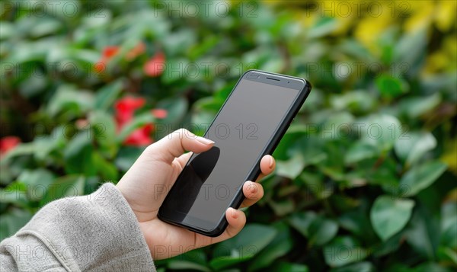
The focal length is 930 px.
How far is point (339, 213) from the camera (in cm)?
81.7
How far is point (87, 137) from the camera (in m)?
0.815
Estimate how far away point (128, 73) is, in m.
0.988
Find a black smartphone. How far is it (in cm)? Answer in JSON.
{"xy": [233, 151], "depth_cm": 70.0}
